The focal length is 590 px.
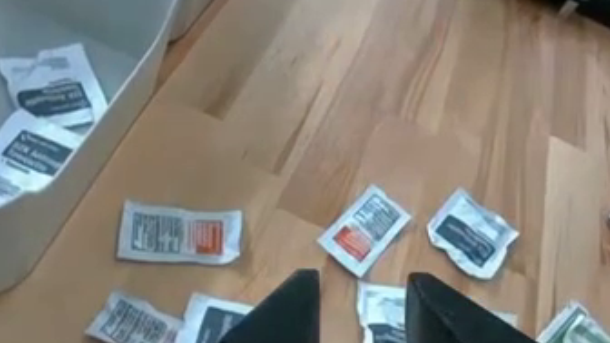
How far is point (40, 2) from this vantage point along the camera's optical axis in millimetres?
365

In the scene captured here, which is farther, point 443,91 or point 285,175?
point 443,91

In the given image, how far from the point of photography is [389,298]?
321mm

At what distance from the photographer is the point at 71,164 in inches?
10.18

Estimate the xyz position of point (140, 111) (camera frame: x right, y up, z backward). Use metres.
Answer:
(-0.096, 0.035, -0.348)

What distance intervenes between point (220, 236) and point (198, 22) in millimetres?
174

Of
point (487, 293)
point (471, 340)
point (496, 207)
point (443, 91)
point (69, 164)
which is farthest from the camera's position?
point (443, 91)

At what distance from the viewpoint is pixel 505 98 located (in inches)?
18.42

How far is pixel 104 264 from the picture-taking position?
29.0cm

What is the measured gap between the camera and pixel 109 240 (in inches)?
11.74

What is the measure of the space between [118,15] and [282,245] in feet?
0.547

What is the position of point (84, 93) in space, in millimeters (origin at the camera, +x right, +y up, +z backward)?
(-126, 44, -342)

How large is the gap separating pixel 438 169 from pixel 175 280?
0.640 feet

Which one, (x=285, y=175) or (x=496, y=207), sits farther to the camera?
(x=496, y=207)

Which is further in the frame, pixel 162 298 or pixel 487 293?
pixel 487 293

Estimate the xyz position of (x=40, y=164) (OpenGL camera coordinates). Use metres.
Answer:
(-0.136, 0.003, -0.306)

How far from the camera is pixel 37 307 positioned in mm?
267

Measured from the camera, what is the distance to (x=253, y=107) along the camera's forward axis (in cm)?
38.4

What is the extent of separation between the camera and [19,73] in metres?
0.338

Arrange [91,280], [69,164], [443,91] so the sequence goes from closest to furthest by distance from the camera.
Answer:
[69,164] < [91,280] < [443,91]

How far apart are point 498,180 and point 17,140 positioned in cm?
30.3

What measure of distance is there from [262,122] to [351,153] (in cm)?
6.1

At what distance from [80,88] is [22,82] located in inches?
1.20
